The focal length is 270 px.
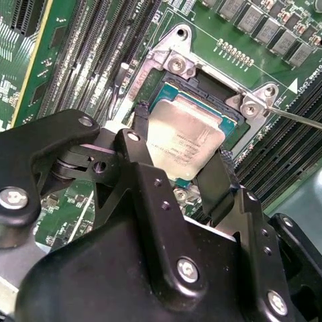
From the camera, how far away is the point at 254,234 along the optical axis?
0.296 ft

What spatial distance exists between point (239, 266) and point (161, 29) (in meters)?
0.108

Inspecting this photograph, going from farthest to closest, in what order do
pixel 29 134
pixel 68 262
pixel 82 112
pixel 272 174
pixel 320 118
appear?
1. pixel 272 174
2. pixel 320 118
3. pixel 82 112
4. pixel 29 134
5. pixel 68 262

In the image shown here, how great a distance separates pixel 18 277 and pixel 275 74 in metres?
0.141

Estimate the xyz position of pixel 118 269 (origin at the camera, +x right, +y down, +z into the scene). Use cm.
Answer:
(-1.0, 2.5, 6.1)

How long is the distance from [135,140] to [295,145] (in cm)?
10.6

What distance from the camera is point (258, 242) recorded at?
0.285ft

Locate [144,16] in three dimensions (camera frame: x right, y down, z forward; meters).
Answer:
(-0.008, -0.067, 0.123)

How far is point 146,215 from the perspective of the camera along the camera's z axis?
0.238ft

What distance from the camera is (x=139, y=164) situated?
0.293 feet

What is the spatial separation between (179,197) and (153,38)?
0.097 m

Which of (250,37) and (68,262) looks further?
(250,37)

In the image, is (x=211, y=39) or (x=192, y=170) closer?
(x=211, y=39)

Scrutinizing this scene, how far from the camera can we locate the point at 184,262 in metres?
0.063

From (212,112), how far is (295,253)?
0.255ft

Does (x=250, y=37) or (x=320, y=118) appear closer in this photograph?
(x=250, y=37)

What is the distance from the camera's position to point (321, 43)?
13.0 centimetres

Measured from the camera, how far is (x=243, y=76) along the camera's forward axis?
13.9 cm

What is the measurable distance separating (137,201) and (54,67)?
0.092 metres

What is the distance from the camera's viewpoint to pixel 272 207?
186 millimetres

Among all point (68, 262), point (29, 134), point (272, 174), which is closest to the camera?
point (68, 262)

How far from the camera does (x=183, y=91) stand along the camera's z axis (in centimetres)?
14.1

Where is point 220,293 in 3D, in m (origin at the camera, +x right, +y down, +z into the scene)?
(0.016, 0.035, 0.070)
